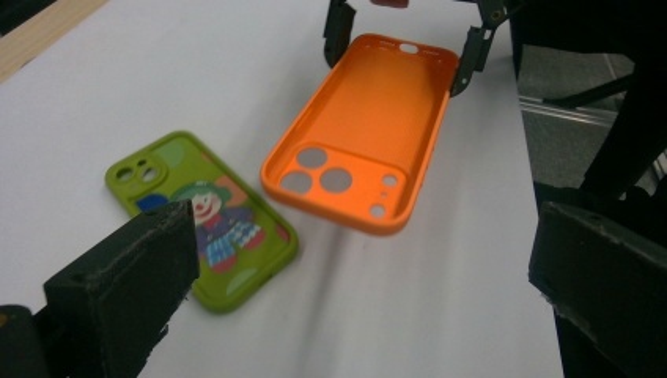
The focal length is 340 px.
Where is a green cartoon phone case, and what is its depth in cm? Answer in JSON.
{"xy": [172, 170], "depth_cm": 26.3}
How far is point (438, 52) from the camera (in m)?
0.24
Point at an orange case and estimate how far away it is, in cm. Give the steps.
Position in the image: (343, 169)
Edge pixels: (305, 107), (432, 149)
Apparent size = sqrt((432 - 305)^2 + (149 - 107)^2) = 134 px
Actual size: about 7.7 cm
Distance = focal length * actual size / apparent size = 340 * 7.7 / 134 = 19.5 cm
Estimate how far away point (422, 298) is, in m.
0.23
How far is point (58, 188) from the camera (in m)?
0.26
